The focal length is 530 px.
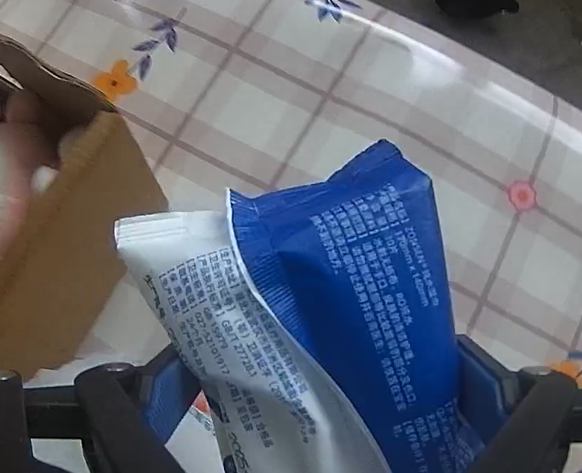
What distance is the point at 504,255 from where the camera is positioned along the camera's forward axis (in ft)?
1.026

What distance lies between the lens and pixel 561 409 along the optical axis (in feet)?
0.261

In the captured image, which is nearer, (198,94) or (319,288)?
(319,288)

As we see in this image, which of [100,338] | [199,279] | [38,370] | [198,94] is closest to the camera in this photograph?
[199,279]

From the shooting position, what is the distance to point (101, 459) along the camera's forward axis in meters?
0.072

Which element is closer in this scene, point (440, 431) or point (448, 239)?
point (440, 431)

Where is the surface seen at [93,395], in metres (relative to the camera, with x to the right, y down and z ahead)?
(-0.036, 0.029, 0.089)

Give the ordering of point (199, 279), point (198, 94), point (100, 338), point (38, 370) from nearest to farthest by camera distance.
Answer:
1. point (199, 279)
2. point (38, 370)
3. point (100, 338)
4. point (198, 94)

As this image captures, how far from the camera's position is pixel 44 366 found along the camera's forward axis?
0.252 metres

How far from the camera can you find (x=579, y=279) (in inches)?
12.23

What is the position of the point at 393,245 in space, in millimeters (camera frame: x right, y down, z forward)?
(22, 2, 113)

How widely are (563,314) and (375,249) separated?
0.829ft

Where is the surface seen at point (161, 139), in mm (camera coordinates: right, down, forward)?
(-84, -61, 328)

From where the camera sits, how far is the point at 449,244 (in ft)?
1.027

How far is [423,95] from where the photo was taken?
0.336 meters

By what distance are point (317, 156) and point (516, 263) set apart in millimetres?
143

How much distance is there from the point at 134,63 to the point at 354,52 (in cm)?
15.2

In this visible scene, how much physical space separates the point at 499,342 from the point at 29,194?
0.280m

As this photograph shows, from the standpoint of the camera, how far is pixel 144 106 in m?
0.334

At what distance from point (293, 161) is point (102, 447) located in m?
0.264

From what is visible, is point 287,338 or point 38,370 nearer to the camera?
point 287,338

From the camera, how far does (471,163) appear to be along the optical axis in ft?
1.070
